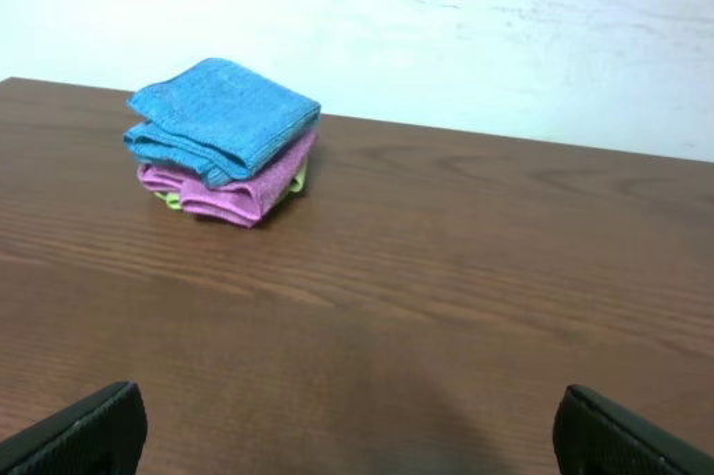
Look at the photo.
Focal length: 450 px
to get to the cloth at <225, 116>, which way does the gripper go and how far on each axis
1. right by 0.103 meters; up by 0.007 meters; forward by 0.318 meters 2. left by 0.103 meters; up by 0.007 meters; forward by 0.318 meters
2.
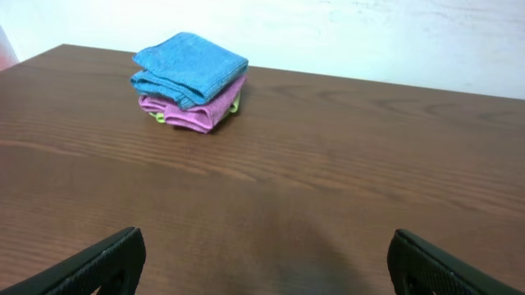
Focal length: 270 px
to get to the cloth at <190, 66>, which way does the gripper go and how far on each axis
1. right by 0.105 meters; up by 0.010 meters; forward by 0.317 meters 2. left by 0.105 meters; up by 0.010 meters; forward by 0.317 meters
2.
